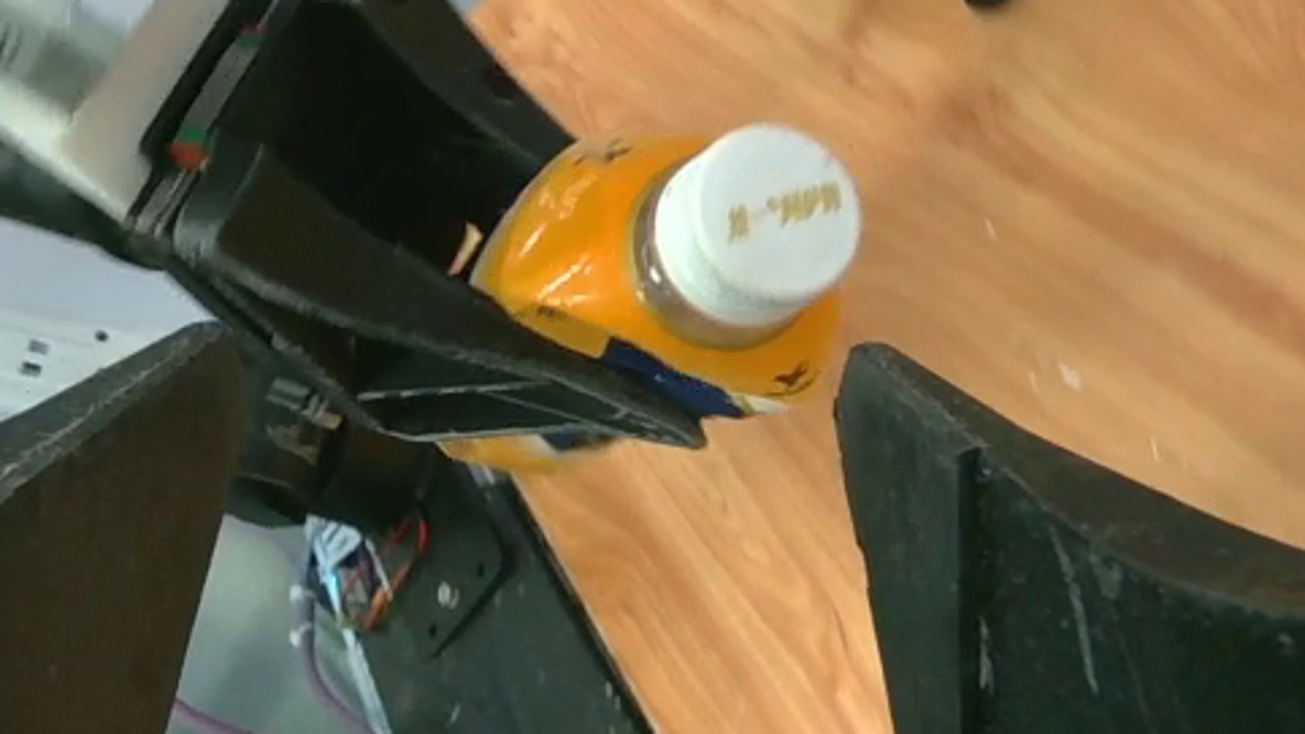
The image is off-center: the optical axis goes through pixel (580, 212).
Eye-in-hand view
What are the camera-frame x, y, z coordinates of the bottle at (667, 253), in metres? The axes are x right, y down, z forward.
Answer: (0.014, 0.007, 0.191)
